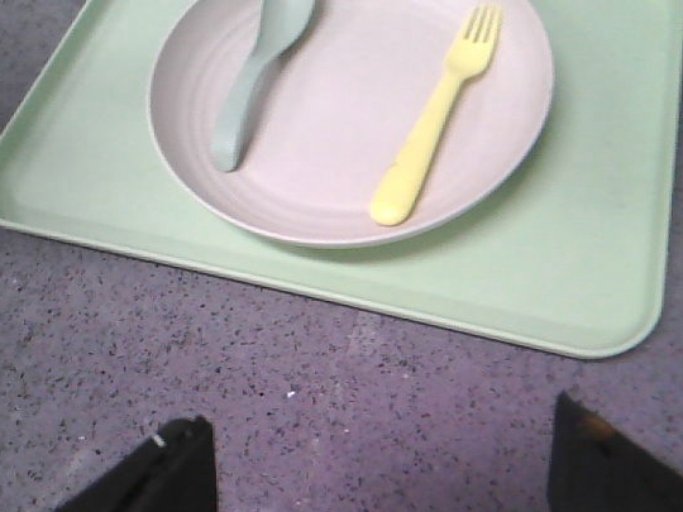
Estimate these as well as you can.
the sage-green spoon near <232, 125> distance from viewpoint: 35.6 centimeters
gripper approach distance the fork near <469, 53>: 30.3 centimeters
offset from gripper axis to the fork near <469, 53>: right 5.7 centimeters; up 7.1 centimeters
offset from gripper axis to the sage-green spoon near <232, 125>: left 8.2 centimeters; up 3.3 centimeters
